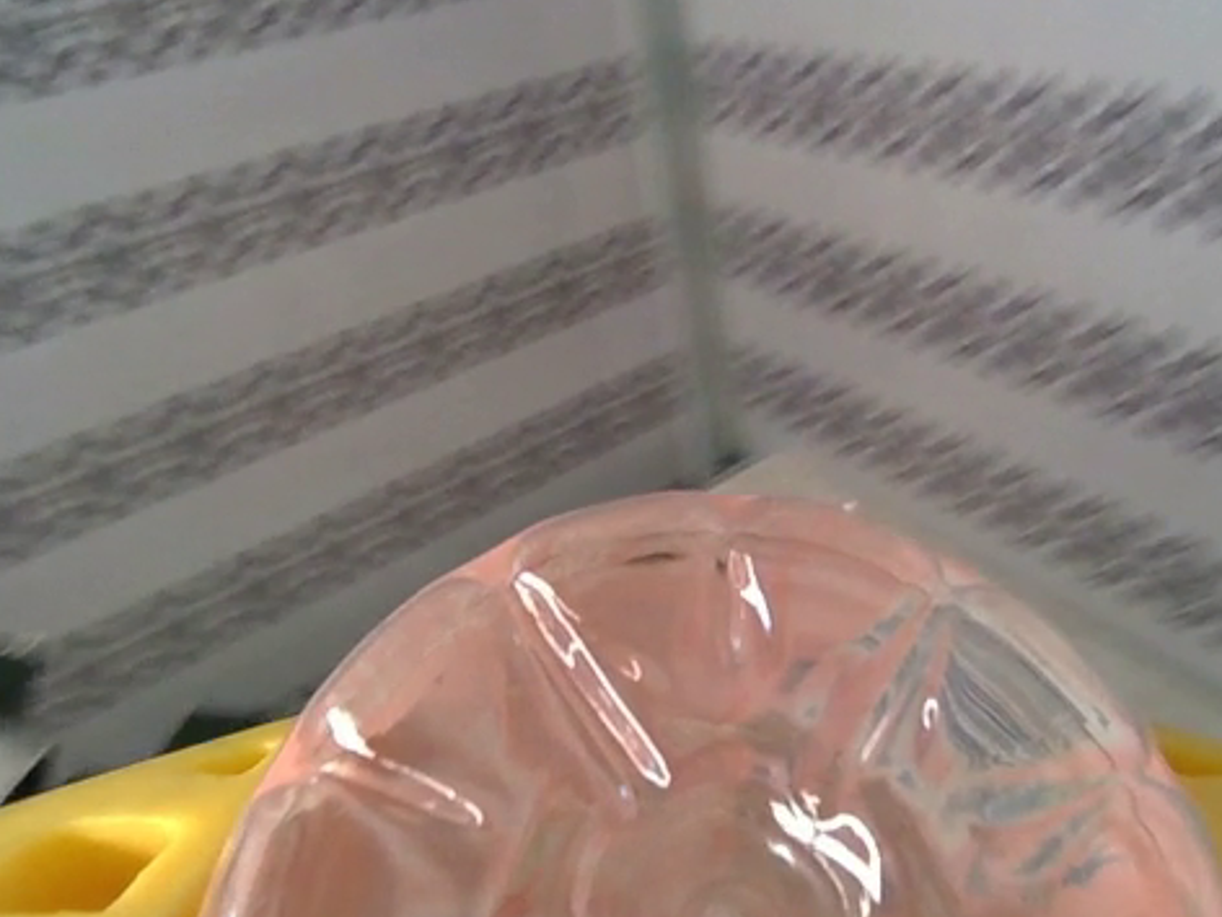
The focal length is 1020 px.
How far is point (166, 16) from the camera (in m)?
0.601
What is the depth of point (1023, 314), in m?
0.657
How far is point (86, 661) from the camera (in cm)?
69.3
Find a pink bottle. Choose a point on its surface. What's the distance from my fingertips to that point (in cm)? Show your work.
Where the fingertips would meet: at (716, 766), depth ~ 9.3 cm
Pink bottle: at (710, 760), depth ~ 7.5 cm
Ahead = object depth - fingertip depth = 7.5 - 9.3 = -1.8 cm
Right of the fingertips ~ -0.1 cm
Down from the fingertips ~ -0.7 cm
Straight-line distance = sqrt(ahead**2 + right**2 + down**2) = sqrt((-1.8)**2 + (-0.1)**2 + (-0.7)**2) = 1.9 cm
